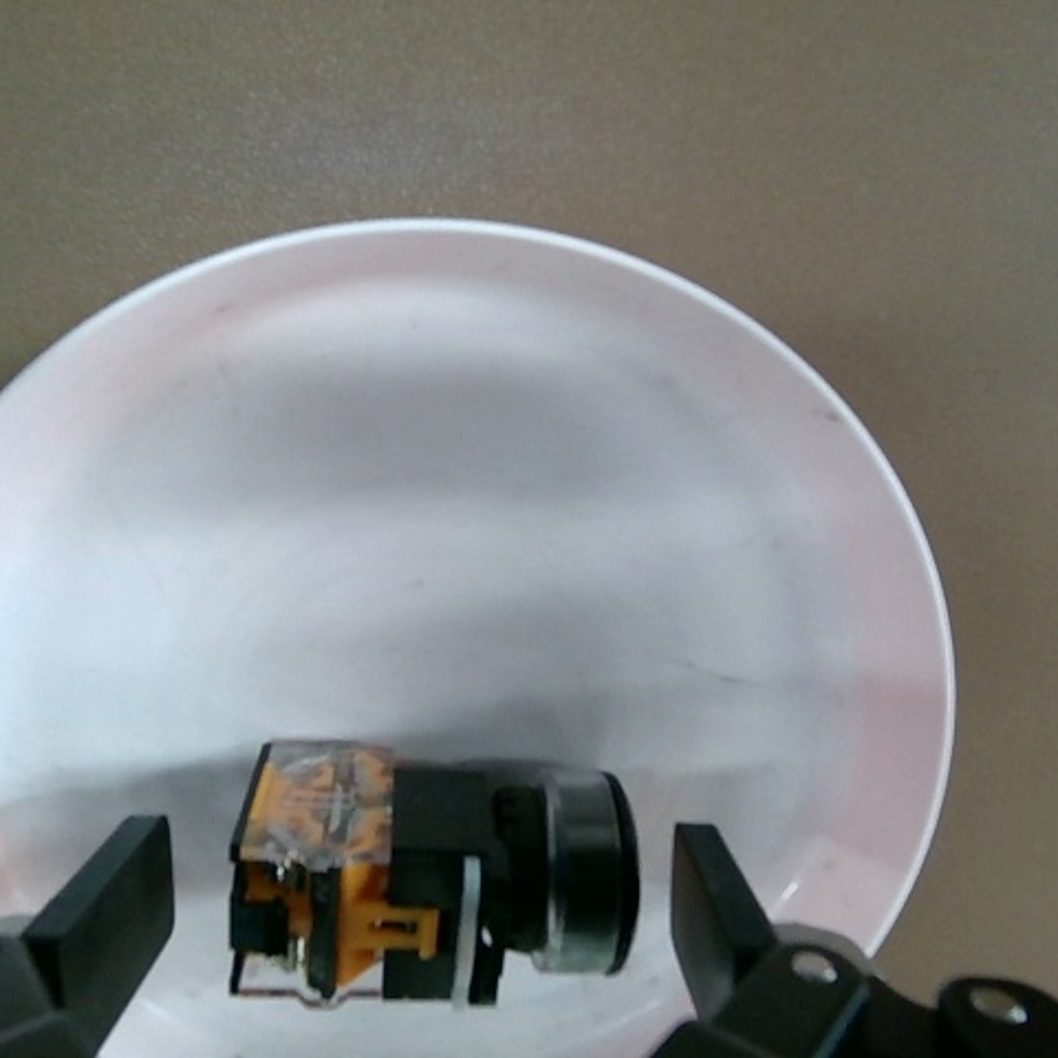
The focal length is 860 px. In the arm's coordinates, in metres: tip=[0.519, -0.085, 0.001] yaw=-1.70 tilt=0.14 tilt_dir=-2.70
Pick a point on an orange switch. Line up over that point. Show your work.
Orange switch: at (415, 878)
Going straight down, the gripper lands at: (429, 843)
Gap right in the image ≈ -0.003 m
Gap up in the image ≈ 0.012 m (measured parallel to the ground, though from here the point appears below the landing spot)
Image right, in the arm's axes = (cos(yaw), sin(yaw)) = (cos(-1.70), sin(-1.70)) = (-0.129, -0.992)
Image up, in the arm's axes = (-sin(yaw), cos(yaw)) = (0.992, -0.129)
Move = gap right * image right + gap up * image up = -0.003 * (-0.129, -0.992) + 0.012 * (0.992, -0.129) = (0.012, 0.001) m
Goal = tip + move = (0.519, -0.085) + (0.012, 0.001) = (0.531, -0.084) m
Distance to move = sqrt(0.012^2 + 0.001^2) = 0.012 m
Already lined up (within 0.02 m)? 0.012 < 0.02, so yes
